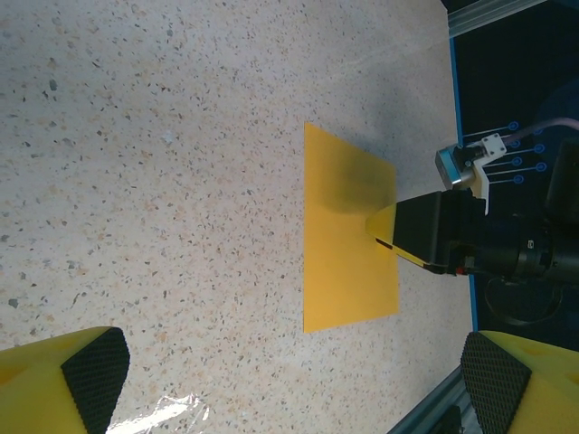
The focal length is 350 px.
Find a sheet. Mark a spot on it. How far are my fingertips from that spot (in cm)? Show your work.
Where the fingertips would meet: pixel (294, 345), depth ~ 9.3 cm
Sheet: pixel (348, 262), depth ~ 36.4 cm
Forward = object depth - fingertip depth = 36.4 - 9.3 = 27.1 cm
Right of the fingertips ~ 6.0 cm
Down from the fingertips ~ 1.3 cm
Total distance = sqrt(forward**2 + right**2 + down**2) = sqrt(27.1**2 + 6.0**2 + 1.3**2) = 27.8 cm
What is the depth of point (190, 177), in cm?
22.9
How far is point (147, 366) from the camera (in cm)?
19.7
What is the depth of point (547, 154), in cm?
66.8
